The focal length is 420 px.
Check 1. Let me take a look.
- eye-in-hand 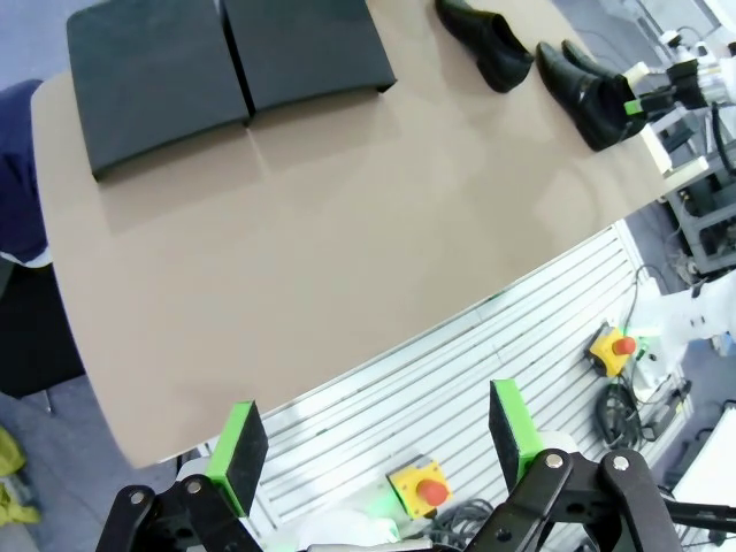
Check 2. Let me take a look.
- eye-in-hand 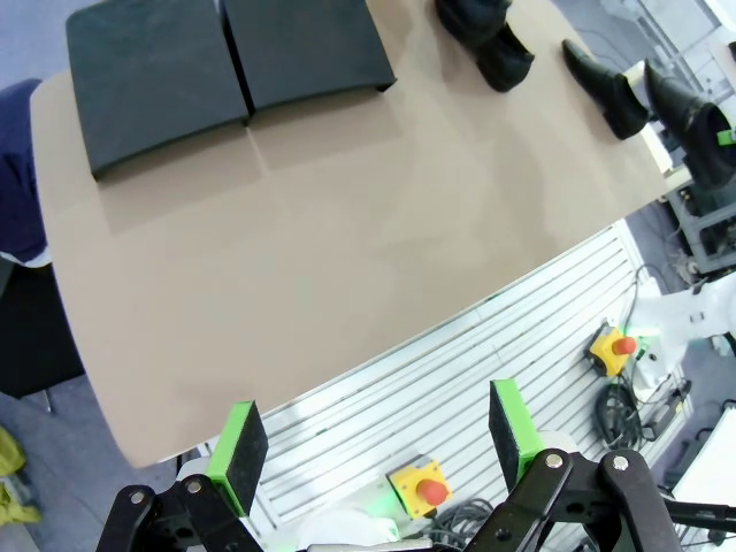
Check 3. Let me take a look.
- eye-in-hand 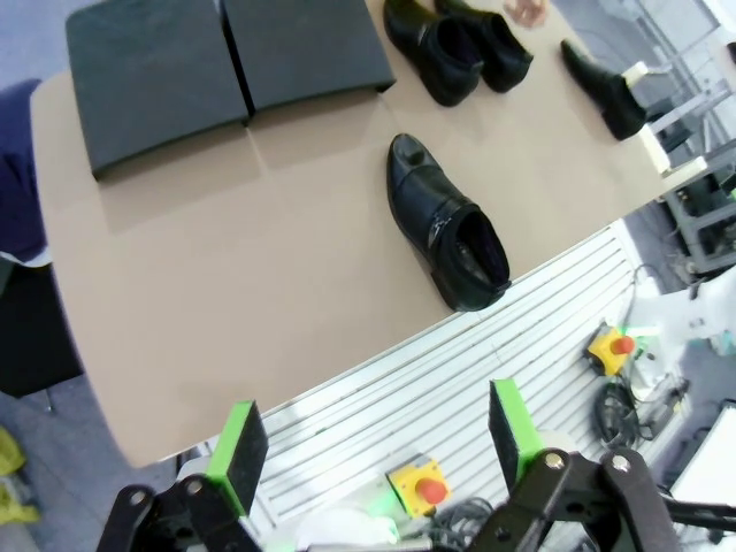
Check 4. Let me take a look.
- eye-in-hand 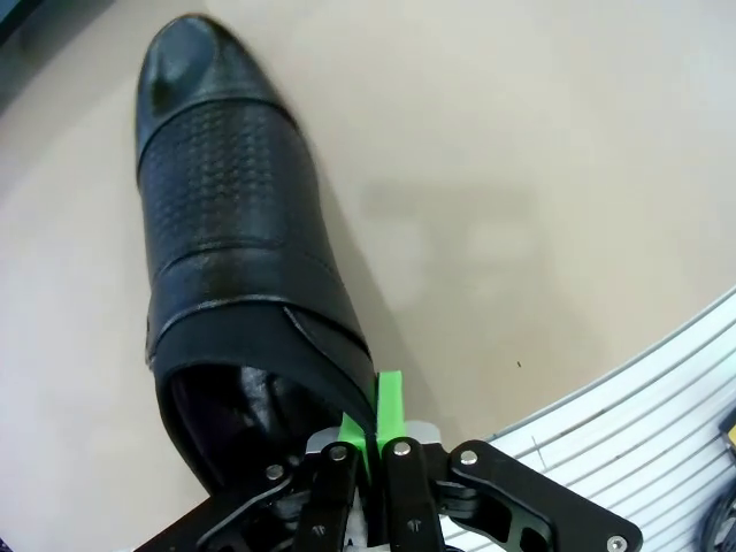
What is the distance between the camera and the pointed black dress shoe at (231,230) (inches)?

Roughly 5.3in.

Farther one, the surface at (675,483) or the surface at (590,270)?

The more distant is the surface at (675,483).

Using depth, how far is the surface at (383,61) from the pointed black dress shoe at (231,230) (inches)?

Looks like 4.7in.

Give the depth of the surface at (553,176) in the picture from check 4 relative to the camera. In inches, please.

The camera is 7.4in from the surface at (553,176) in the picture from check 4.

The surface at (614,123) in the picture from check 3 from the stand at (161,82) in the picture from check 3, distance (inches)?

My estimate is 34.8in.

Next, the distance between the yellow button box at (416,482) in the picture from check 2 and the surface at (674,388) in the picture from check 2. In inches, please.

That's roughly 29.8in.

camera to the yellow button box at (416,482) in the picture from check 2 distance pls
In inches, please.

About 23.2in from the camera.

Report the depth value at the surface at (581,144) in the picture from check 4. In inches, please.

Close to 7.2in.

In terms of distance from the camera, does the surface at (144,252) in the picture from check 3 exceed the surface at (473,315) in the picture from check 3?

No.

